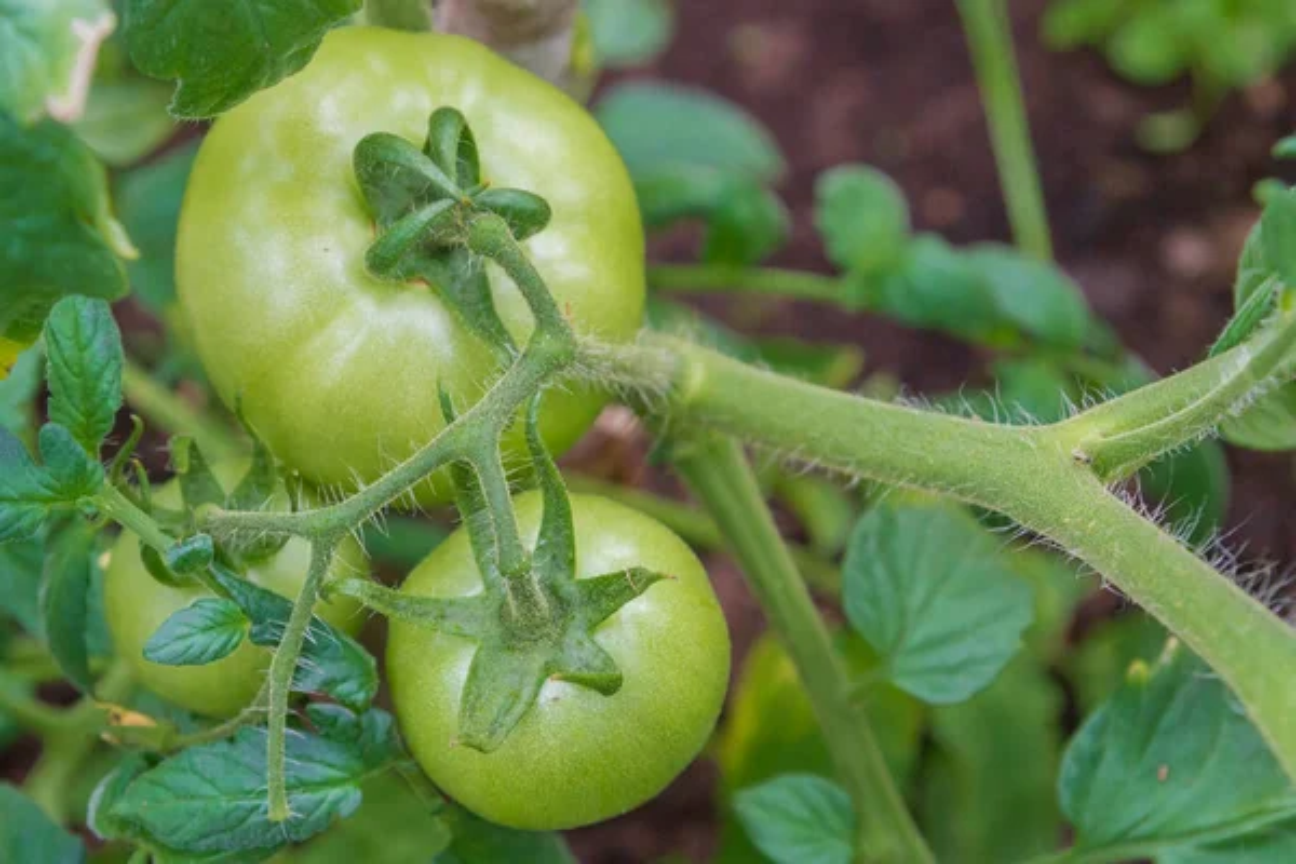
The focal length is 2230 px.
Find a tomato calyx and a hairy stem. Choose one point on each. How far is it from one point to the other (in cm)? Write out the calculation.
Tomato calyx: at (519, 608), depth ≈ 29.3 cm
Hairy stem: at (286, 675), depth ≈ 28.4 cm
Difference across the image ≈ 3.0 cm
Depth difference = 29.3 − 28.4 = 0.9 cm
Total distance = √(difference across the image² + depth difference²) = √(3.0² + 0.9²) = 3.1 cm
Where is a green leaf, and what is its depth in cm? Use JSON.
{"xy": [238, 793], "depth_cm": 30.7}
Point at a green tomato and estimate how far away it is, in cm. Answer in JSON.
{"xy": [320, 232], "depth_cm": 31.5}
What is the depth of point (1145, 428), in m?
0.308
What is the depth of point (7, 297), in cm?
31.3
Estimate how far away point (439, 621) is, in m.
0.296
